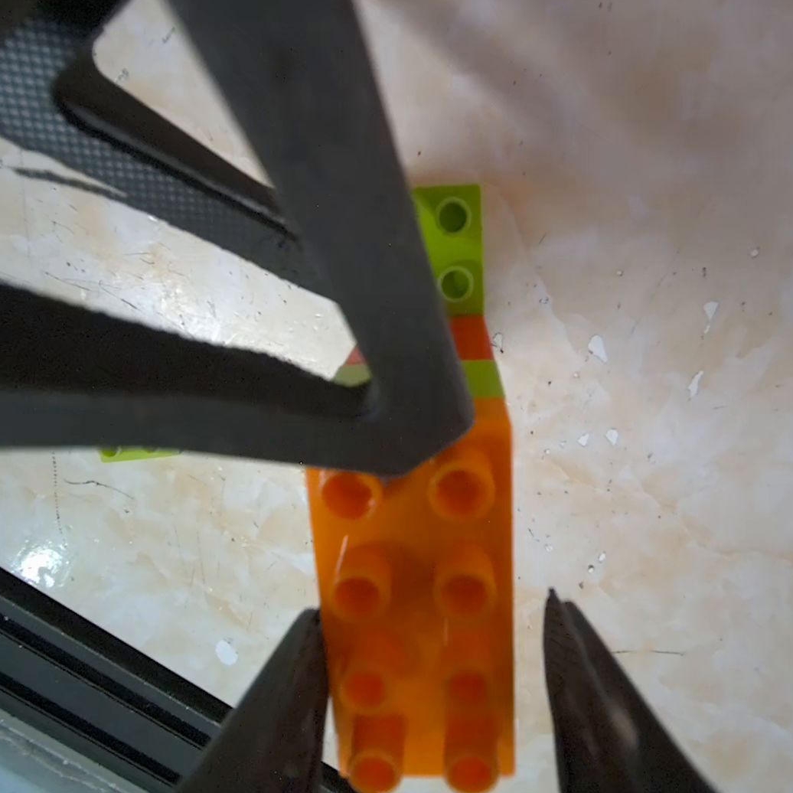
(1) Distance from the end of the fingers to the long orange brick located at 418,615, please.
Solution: 16 millimetres away.
